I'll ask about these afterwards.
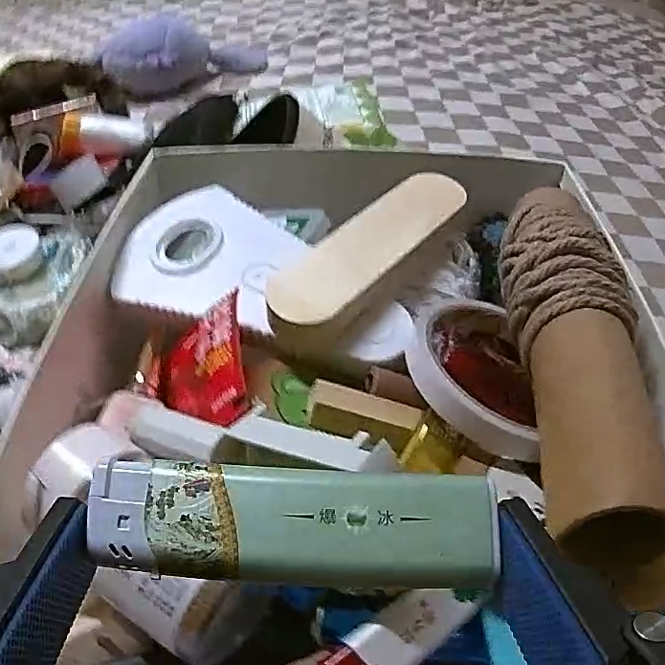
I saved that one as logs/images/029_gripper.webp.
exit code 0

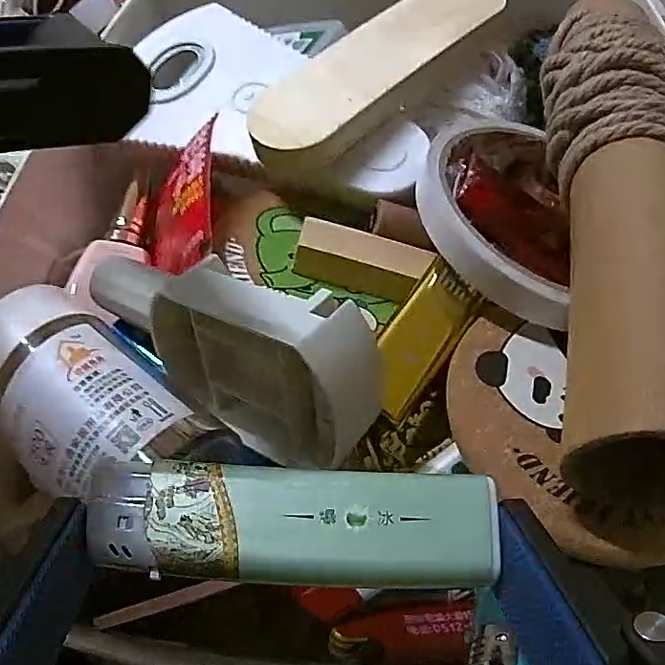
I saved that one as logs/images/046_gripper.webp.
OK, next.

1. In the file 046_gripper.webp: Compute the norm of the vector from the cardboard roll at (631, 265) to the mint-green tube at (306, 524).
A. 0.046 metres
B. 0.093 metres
B.
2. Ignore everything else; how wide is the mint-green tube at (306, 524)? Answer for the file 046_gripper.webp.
0.021 metres
